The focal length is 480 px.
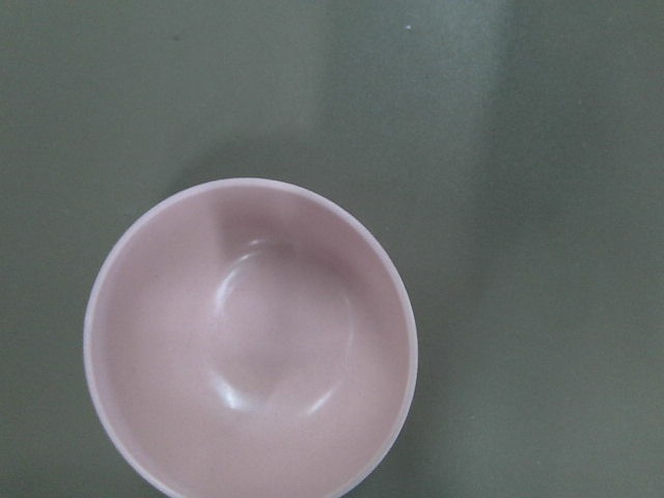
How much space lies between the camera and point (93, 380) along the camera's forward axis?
0.201 m

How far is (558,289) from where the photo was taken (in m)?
0.230

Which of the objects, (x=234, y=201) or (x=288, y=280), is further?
(x=288, y=280)

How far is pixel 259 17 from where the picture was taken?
9.54 inches

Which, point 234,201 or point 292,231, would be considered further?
point 292,231

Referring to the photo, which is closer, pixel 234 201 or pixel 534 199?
pixel 234 201

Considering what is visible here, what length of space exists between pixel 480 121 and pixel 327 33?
88 mm

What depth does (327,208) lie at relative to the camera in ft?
0.609

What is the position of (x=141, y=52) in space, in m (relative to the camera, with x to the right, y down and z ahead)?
(-0.100, -0.102, 0.250)

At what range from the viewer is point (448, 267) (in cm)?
23.6

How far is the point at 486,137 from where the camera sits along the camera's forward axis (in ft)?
0.760

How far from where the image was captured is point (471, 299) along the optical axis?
235 millimetres

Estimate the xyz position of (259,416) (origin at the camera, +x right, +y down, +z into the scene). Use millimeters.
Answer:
(-37, 85, 240)

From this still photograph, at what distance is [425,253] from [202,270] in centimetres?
11.0

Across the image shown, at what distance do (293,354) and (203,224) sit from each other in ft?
0.261

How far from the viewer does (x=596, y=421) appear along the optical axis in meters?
0.230

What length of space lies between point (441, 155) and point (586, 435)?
0.500 feet

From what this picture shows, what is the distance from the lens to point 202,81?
0.808 ft

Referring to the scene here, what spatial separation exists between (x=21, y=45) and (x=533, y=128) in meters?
0.271

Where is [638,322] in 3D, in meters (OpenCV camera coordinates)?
(0.144, 0.035, 0.226)

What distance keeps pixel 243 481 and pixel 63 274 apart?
0.146 meters
